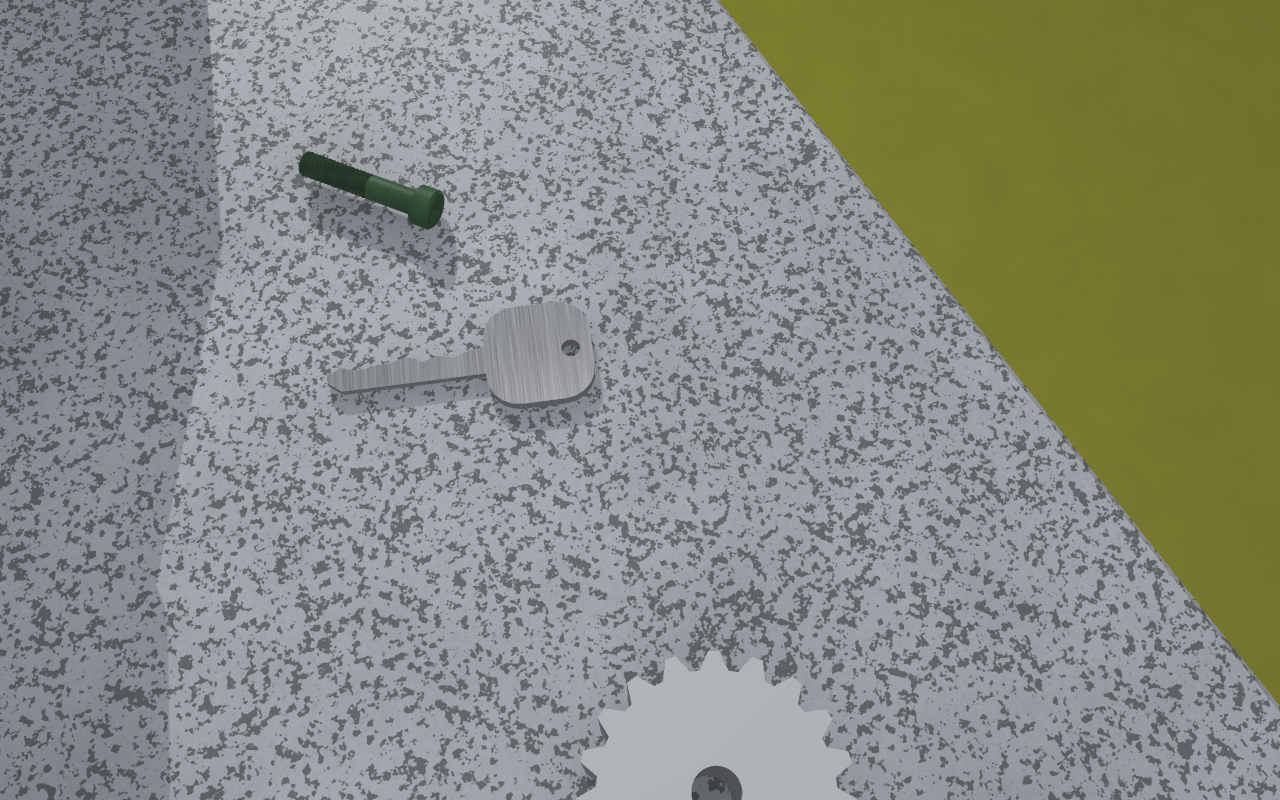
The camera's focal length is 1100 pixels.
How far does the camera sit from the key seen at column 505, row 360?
Around 9 inches
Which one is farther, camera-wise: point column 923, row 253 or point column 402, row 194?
Point column 923, row 253
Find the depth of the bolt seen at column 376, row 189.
Around 10 inches
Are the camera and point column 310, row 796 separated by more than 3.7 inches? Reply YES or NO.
YES
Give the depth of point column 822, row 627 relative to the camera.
Around 9 inches
